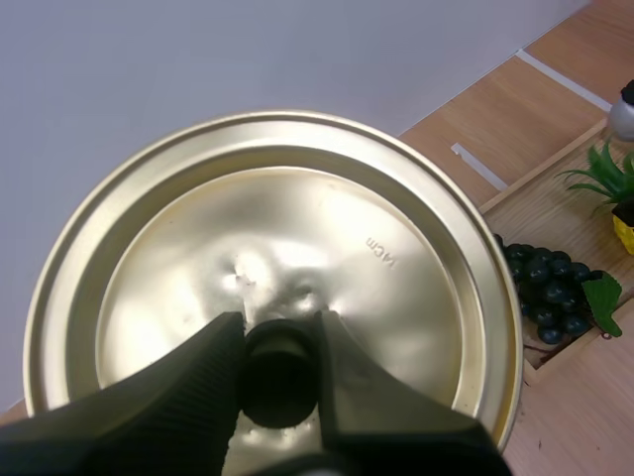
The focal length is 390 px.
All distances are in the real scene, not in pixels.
* **the point at column 403, row 83 / the point at column 530, row 213 distance:** 20.0 cm
* **measured distance the point at column 29, row 214 to the point at column 589, row 369:** 49.4 cm
* **the point at column 530, row 213 depth (from camera):** 41.3 cm
* **Euclidean distance the point at column 569, row 134 to the point at column 78, row 285:** 51.0 cm
* **the point at column 614, row 291 depth:** 33.2 cm
